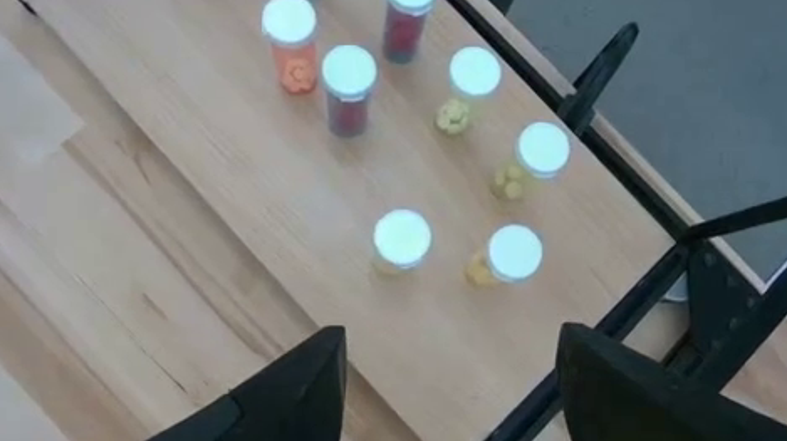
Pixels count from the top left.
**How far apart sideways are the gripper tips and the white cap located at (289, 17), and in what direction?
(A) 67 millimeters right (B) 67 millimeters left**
(B)

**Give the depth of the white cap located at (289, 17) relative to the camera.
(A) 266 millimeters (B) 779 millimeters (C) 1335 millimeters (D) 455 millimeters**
(A)

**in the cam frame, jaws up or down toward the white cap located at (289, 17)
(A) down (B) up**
(B)

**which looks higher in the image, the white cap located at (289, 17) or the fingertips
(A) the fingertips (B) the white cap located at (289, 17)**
(B)

